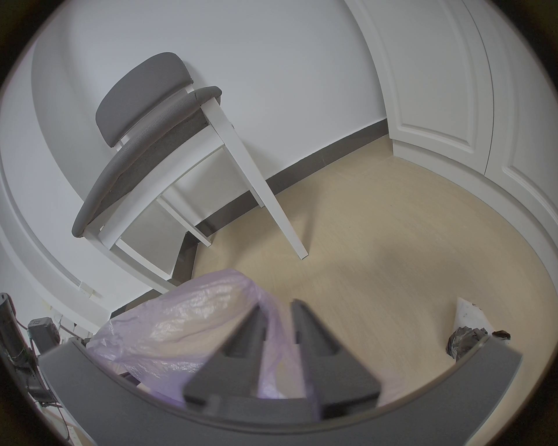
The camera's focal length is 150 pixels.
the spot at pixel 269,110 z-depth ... 52 cm
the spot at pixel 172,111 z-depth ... 14 cm
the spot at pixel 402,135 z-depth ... 42 cm
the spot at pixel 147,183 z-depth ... 19 cm
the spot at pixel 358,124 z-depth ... 64 cm
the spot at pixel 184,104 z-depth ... 14 cm
